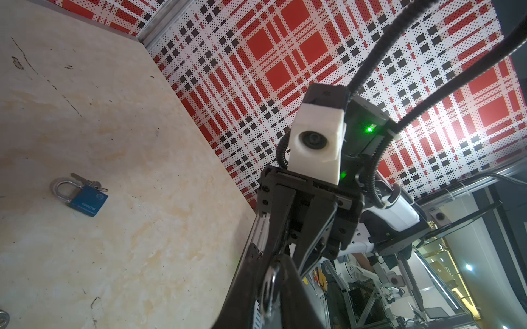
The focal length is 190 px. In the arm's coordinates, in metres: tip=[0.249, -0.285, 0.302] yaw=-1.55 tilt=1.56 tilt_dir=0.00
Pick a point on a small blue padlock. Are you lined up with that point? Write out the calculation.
Small blue padlock: pixel (88, 200)
Spot straight below the gripper: below the image
Offset right in the image ≈ -0.090 m
Offset up in the image ≈ 0.168 m
Image right, in the arm's axes = (cos(yaw), sin(yaw)) = (cos(-1.55), sin(-1.55)) = (0.021, -1.000)
Image up, in the arm's axes = (-sin(yaw), cos(yaw)) = (1.000, 0.021)
Move = offset right * image right + offset up * image up = -0.090 * (0.021, -1.000) + 0.168 * (1.000, 0.021) = (0.166, 0.094) m
New position = tip + move = (0.249, -0.285) + (0.166, 0.094) = (0.415, -0.191) m
Length of the move = sqrt(0.166^2 + 0.094^2) = 0.191 m
Lined up (within 0.02 m)? 0.191 >= 0.02, so no
